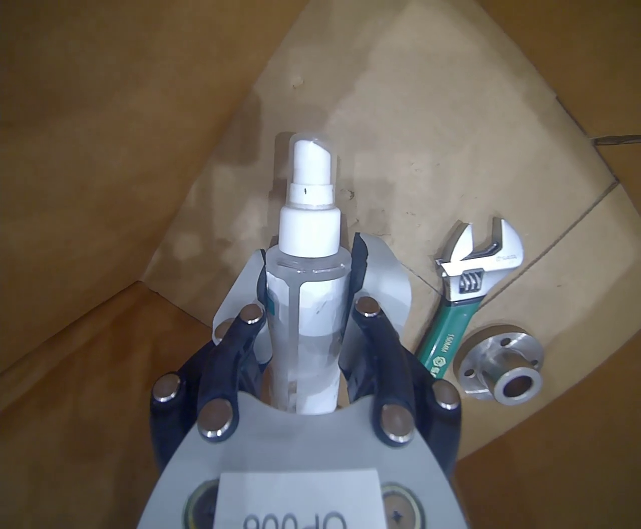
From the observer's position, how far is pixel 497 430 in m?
0.175

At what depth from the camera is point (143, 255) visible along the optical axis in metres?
0.129

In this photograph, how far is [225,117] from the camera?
0.109 meters

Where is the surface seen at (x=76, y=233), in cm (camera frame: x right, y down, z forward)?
(-7.2, -0.7, 7.1)

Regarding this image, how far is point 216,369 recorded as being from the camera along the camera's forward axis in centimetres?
6.9

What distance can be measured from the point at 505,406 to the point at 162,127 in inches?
10.38

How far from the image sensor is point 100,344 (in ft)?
0.348

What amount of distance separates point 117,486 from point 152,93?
0.413 ft

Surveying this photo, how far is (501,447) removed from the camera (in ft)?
0.562

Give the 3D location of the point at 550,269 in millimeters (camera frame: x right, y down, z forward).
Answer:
(141, 8, 130)

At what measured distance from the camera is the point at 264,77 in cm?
10.9

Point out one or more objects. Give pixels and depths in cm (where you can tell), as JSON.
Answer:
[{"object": "adjustable wrench", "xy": [461, 300], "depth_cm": 13.3}, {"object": "slim clear spray bottle", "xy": [305, 300]}, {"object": "round metal flange", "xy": [502, 371], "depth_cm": 13.2}]

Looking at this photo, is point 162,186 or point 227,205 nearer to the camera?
point 162,186

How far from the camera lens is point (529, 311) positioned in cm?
14.0

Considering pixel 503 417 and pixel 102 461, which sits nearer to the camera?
pixel 102 461

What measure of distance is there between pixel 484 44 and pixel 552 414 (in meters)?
0.242

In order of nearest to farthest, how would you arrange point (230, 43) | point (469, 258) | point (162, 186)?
point (230, 43) → point (162, 186) → point (469, 258)

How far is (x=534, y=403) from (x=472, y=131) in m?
0.201
